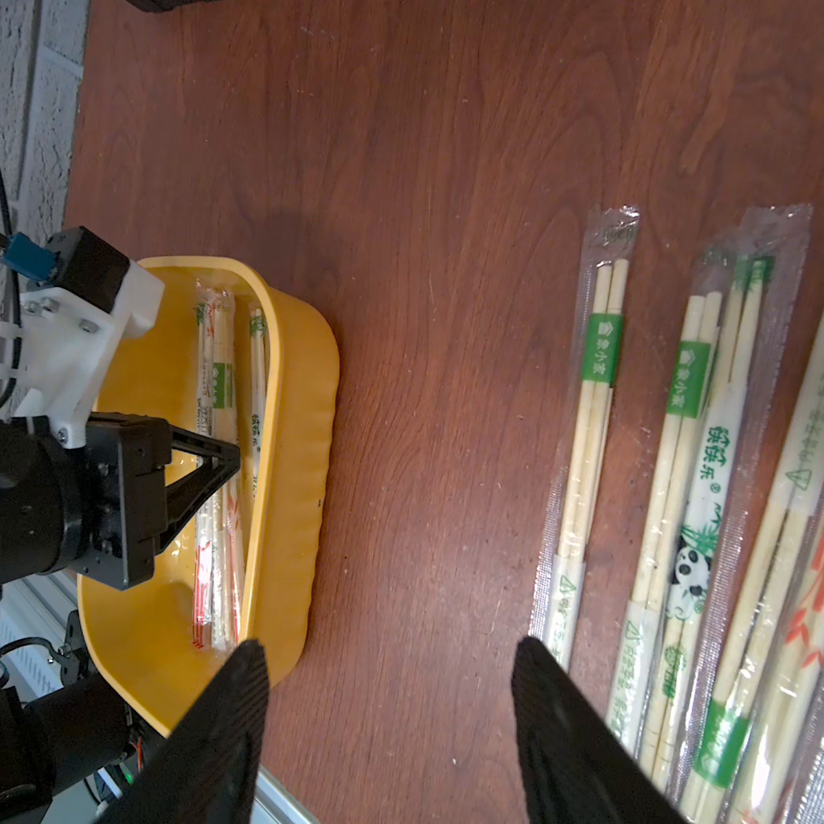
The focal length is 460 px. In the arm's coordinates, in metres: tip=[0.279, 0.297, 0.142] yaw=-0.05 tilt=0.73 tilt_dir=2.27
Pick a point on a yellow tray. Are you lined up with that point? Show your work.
Yellow tray: at (151, 662)
Spot straight below the gripper: (550, 544)
Offset right in the image: about -0.245 m
Offset up in the image: about -0.095 m
Image right, in the arm's axes = (cos(yaw), sin(yaw)) = (cos(-0.05), sin(-0.05)) = (0.999, -0.050)
Image up, in the arm's axes = (-sin(yaw), cos(yaw)) = (0.050, 0.999)
Move = offset right * image right + offset up * image up = -0.245 * (0.999, -0.050) + (-0.095) * (0.050, 0.999) = (-0.250, -0.083) m
Goal = tip + move = (0.279, 0.297) + (-0.250, -0.083) = (0.029, 0.214) m
Distance to move = sqrt((-0.250)^2 + (-0.083)^2) = 0.263 m
Lined up (within 0.02 m)? 0.263 >= 0.02, so no
